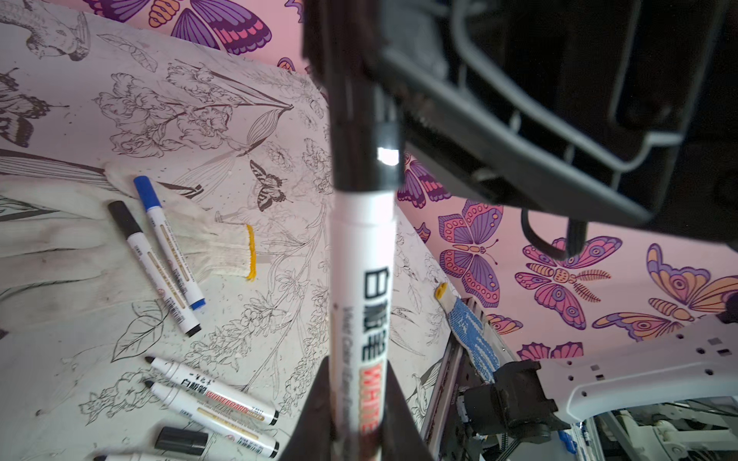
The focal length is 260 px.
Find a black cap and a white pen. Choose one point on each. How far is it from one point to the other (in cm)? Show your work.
Black cap: at (119, 210), depth ≈ 24.0 cm
White pen: at (183, 375), depth ≈ 21.9 cm
Gap across the image ≈ 15.1 cm
Depth gap = 24.0 - 21.9 = 2.1 cm
Straight-line distance = √(gap across the image² + depth gap²) = √(15.1² + 2.1²) = 15.2 cm
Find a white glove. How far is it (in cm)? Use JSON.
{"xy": [70, 267], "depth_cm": 20.5}
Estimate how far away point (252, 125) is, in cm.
45.8
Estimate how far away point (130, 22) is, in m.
0.395
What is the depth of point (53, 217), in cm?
21.8
